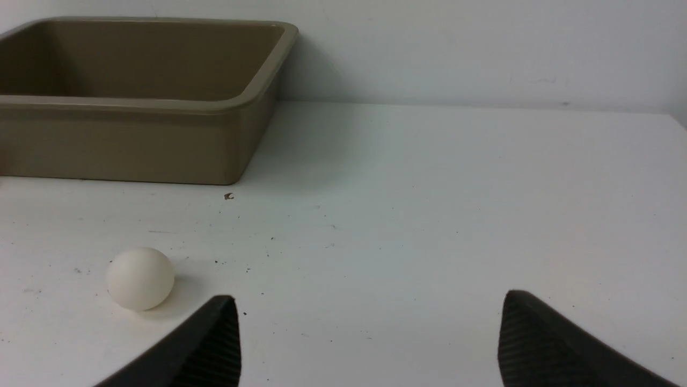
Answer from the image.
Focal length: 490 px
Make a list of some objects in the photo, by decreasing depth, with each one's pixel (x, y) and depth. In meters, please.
1. brown plastic bin: [160, 100]; 0.372 m
2. white ball: [140, 278]; 0.298 m

